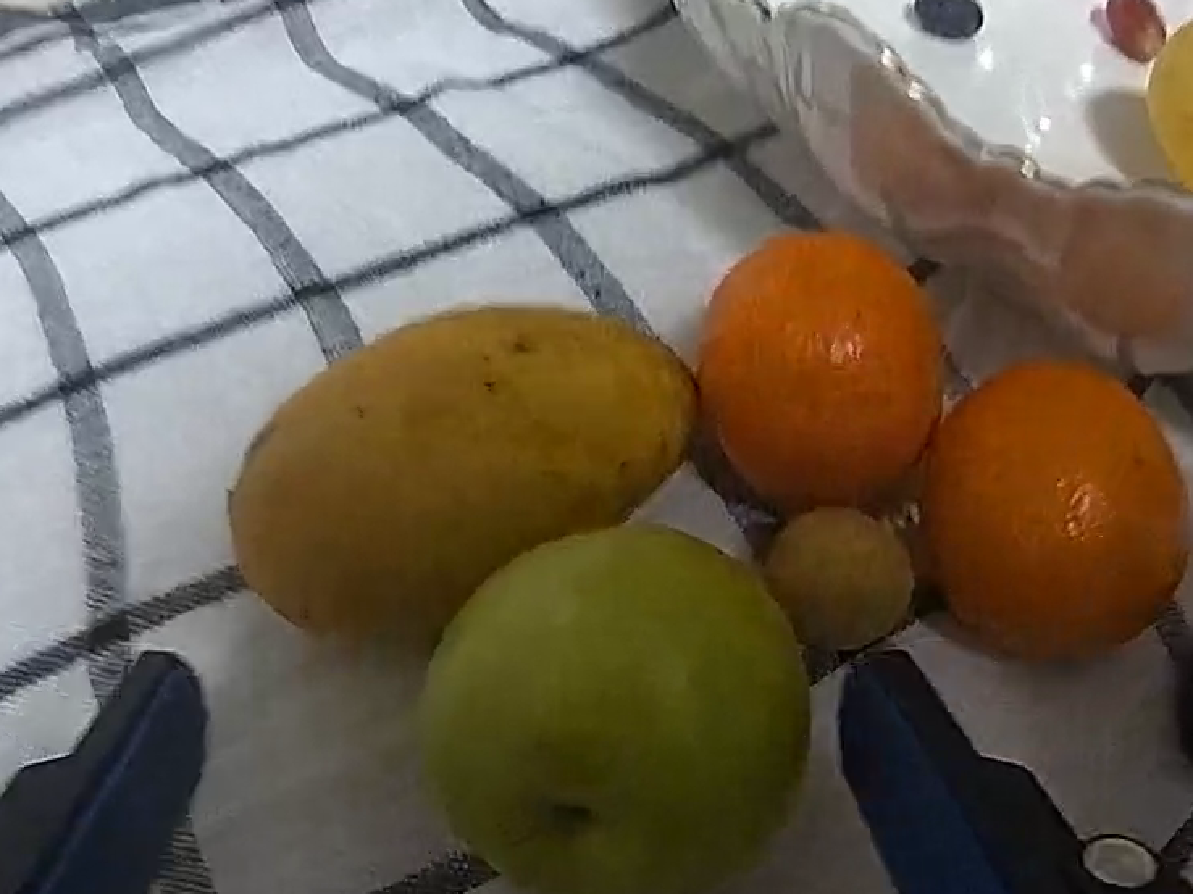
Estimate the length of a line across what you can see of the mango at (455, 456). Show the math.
True size: about 7.4 cm
Edge pixels: (250, 589), (647, 333)
Size in the image = sqrt((647 - 250)^2 + (589 - 333)^2) = 472 px
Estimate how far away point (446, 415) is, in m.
0.141
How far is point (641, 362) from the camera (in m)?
0.156
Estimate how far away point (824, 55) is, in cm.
14.9
